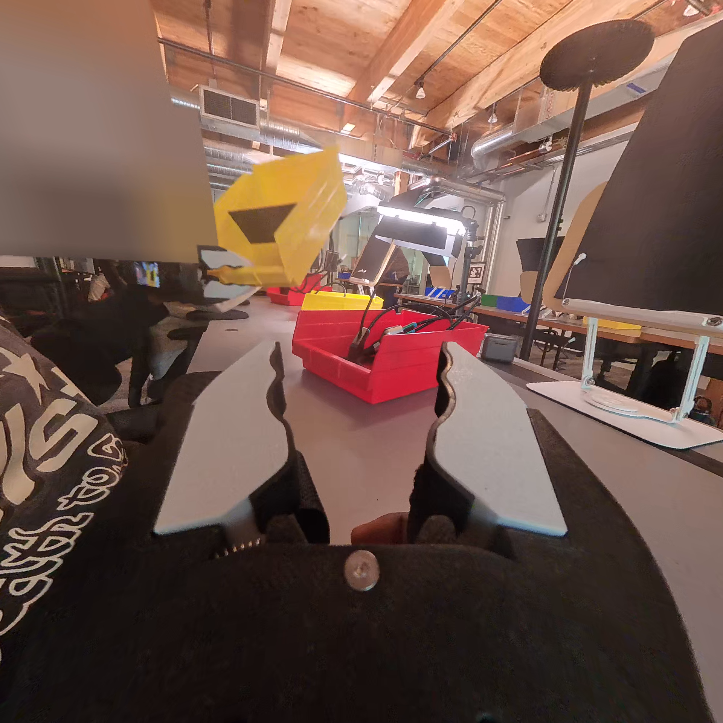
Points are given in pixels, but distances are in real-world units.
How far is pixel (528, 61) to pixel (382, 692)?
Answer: About 187.6 in
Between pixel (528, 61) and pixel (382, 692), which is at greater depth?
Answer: Pixel (528, 61)
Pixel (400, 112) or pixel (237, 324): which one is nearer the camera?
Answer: Pixel (237, 324)
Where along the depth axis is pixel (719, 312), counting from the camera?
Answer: About 14.3 in
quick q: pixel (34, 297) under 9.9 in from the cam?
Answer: No
